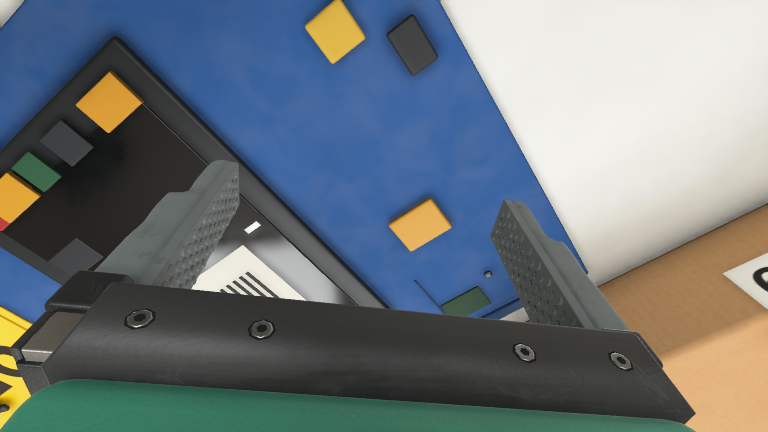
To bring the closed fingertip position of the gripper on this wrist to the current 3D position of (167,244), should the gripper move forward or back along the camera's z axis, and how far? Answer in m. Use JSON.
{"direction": "back", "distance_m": 0.061}

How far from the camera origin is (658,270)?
19.57 inches

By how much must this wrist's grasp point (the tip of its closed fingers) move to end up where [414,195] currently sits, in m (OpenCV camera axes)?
(0.040, -0.017, 0.274)

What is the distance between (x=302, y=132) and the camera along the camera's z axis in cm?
39.3

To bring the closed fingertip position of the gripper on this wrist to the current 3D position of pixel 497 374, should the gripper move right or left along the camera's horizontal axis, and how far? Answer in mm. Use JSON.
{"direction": "right", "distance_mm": 25}

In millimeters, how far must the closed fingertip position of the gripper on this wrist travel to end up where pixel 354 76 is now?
240

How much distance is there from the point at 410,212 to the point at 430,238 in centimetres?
4.5

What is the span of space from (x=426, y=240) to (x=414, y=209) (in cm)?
4.6

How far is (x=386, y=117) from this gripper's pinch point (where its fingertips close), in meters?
0.24

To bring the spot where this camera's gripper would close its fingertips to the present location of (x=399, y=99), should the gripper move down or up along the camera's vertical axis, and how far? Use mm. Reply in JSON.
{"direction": "up", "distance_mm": 110}

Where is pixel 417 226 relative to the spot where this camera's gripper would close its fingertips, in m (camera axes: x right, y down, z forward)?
(0.044, 0.018, 0.287)

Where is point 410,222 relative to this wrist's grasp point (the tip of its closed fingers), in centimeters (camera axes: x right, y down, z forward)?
(3.6, 1.4, 28.3)

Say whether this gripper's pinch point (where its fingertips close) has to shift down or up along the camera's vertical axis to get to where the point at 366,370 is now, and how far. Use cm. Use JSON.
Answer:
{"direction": "down", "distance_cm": 3.3}

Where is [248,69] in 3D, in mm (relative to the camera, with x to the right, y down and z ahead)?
(-127, -137, 358)

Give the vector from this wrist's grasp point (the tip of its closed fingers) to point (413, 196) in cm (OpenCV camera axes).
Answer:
(3.9, -1.6, 27.5)

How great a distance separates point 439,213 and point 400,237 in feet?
0.18

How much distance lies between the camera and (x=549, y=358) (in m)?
0.07

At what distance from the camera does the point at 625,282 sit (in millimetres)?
512

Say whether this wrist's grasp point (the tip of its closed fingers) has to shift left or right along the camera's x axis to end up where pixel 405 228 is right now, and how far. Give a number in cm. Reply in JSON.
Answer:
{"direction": "right", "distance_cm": 3.0}

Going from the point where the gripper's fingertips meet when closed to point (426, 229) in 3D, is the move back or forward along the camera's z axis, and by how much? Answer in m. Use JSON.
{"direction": "forward", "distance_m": 0.290}
